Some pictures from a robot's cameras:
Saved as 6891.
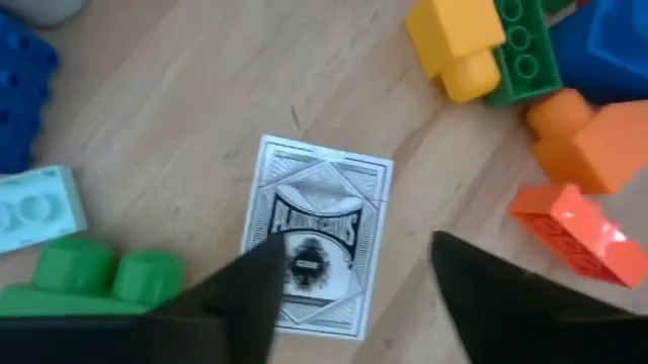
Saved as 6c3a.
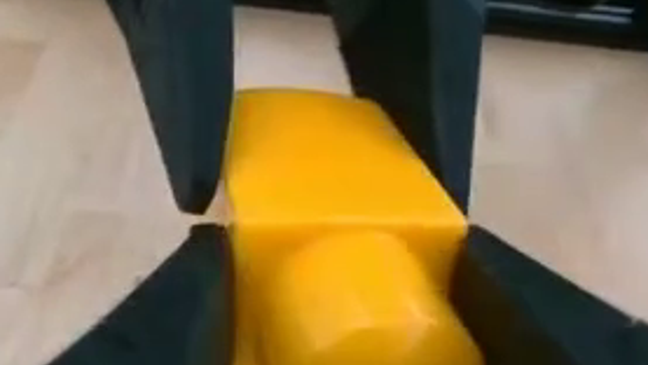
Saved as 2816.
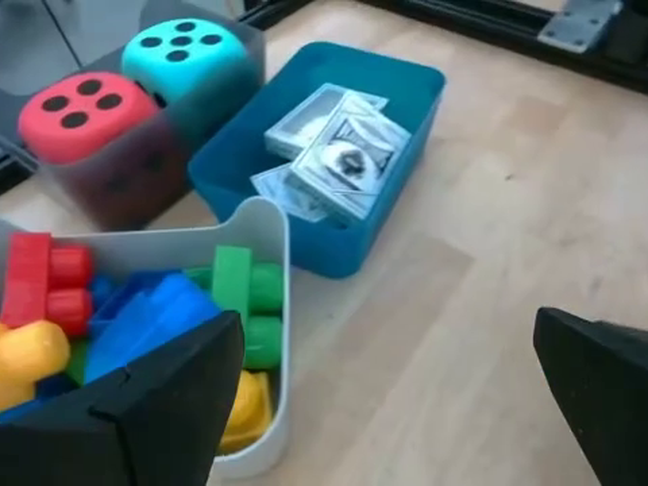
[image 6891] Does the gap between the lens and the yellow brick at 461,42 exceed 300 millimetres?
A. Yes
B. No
B
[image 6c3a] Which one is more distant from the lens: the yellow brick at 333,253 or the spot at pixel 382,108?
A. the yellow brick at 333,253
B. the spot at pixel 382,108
B
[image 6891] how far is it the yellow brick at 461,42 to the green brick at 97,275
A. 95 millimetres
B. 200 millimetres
B
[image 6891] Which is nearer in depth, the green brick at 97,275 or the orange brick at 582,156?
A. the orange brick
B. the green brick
B
